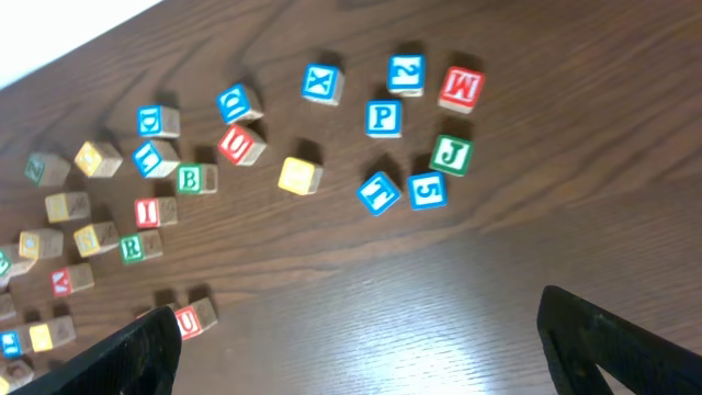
Can you tell if the spot at pixel (204, 289) is more than 18 cm away from the camera? True or false?
True
From this vantage point, how far off is the spot at pixel (472, 23)? Answer in a sentence.
From the look of it, the spot at pixel (472, 23) is 32.6 cm from the camera.
Can you measure the spot at pixel (92, 327) to the spot at pixel (361, 194)? Answer in a sentence.
Going straight from the spot at pixel (92, 327) to the spot at pixel (361, 194) covers 40.0 cm.
How far does the camera sit from the spot at pixel (361, 194)? Answer in a sentence.
Seen from the camera, the spot at pixel (361, 194) lies at a depth of 32.8 cm.
